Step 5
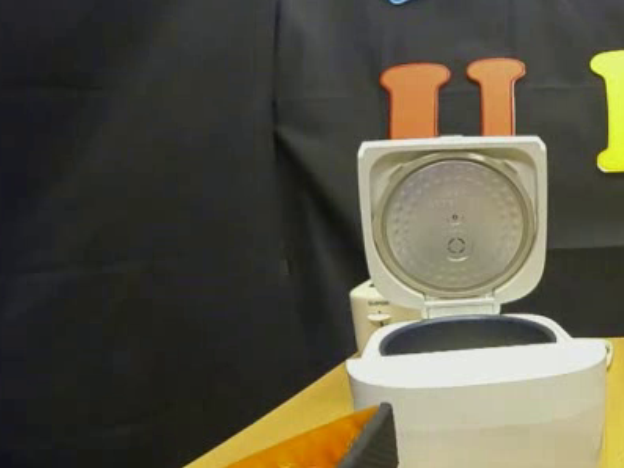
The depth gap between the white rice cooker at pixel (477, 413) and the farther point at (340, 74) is 74 centimeters.
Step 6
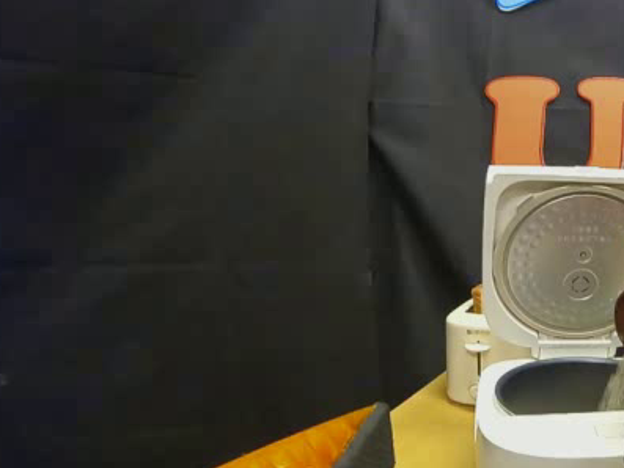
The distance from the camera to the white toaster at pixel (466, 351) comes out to 66 centimeters.
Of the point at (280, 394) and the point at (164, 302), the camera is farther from the point at (280, 394).
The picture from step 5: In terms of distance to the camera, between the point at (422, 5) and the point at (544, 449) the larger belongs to the point at (422, 5).
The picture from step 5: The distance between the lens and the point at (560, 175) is 87 centimeters.
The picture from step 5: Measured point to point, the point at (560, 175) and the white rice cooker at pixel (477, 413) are 70 centimeters apart.
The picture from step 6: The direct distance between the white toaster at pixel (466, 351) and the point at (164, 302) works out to 51 centimeters.
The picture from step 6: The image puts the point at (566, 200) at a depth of 45 centimeters.
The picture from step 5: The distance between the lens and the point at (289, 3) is 111 centimeters.
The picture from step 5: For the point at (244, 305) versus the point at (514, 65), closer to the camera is the point at (514, 65).
